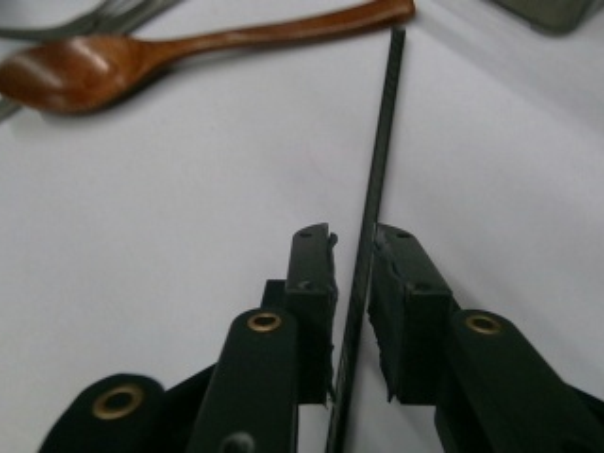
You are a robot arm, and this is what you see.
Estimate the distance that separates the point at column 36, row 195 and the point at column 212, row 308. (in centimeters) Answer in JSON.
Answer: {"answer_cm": 9.5}
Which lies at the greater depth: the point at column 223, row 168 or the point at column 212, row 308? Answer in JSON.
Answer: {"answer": "point at column 223, row 168"}
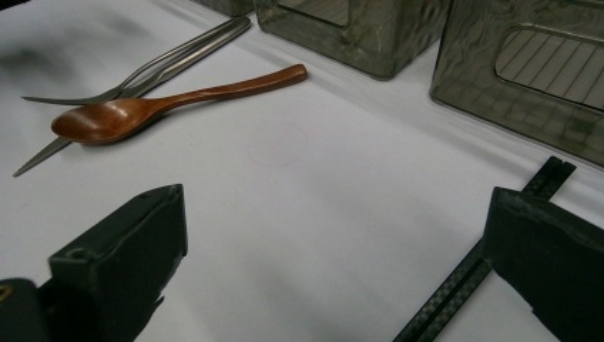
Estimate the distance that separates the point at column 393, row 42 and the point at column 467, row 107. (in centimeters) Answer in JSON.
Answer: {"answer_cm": 6.5}
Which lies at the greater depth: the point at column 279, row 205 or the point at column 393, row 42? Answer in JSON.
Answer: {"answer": "point at column 393, row 42"}
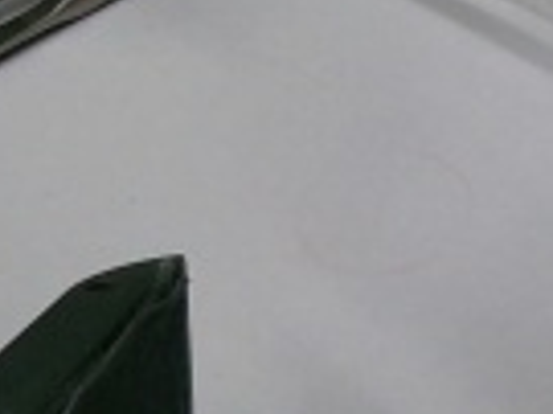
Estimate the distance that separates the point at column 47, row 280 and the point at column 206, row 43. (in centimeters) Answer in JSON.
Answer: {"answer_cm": 8.8}
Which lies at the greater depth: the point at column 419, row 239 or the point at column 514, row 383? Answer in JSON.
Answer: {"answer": "point at column 419, row 239"}
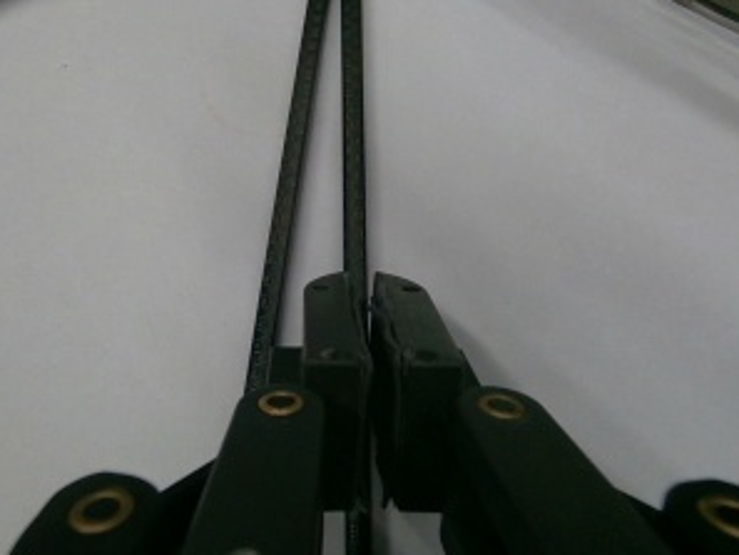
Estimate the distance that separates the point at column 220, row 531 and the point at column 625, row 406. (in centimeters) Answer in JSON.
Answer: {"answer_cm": 8.7}
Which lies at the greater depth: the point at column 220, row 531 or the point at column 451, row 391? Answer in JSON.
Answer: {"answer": "point at column 451, row 391"}
